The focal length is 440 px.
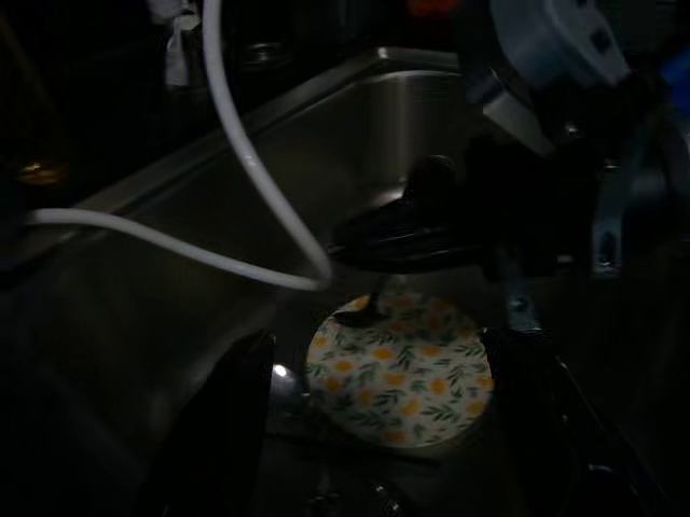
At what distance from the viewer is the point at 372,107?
51.2 cm

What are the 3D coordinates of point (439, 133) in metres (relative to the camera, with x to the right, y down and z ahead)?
(0.109, -0.150, 0.518)

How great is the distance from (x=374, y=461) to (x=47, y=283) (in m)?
0.262

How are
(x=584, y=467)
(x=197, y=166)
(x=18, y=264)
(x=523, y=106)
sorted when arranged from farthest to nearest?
(x=197, y=166) > (x=18, y=264) > (x=523, y=106) > (x=584, y=467)

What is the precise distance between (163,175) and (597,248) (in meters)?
0.307

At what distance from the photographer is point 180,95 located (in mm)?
401

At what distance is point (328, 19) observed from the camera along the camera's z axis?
1.731 feet

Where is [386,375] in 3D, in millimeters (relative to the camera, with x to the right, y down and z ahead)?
(34, 100, 380)

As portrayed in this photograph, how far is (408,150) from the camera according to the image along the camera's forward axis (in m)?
0.544

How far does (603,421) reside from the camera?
71mm

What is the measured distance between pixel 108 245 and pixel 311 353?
0.620 feet

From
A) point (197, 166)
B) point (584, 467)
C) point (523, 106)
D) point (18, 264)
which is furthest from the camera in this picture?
point (197, 166)

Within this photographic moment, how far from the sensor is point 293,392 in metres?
0.397

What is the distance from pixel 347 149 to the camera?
1.676 ft

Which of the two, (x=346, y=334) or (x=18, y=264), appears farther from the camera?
(x=346, y=334)

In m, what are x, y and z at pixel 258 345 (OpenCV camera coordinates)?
(-0.020, 0.019, 0.099)

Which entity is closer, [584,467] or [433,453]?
[584,467]

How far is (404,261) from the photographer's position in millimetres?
185

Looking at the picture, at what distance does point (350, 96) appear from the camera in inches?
19.18

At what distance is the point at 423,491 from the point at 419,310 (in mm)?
159

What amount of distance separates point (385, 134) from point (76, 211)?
354mm

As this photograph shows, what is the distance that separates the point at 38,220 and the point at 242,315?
7.90 inches

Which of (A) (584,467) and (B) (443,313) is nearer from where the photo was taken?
(A) (584,467)
